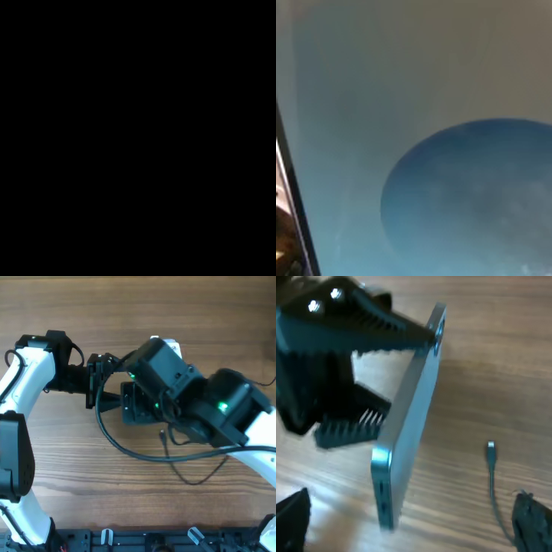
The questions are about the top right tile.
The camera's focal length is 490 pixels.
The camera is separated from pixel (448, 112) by 7.5 cm.
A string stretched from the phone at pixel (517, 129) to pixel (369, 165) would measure 2.5 cm.
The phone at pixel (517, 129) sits 7.5 cm from the camera.
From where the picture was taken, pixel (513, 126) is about 7.5 cm away.
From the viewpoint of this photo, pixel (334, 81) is 7.6 cm away.
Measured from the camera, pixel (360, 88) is 7.6 cm away.
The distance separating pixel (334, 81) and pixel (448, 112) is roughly 1.7 cm.
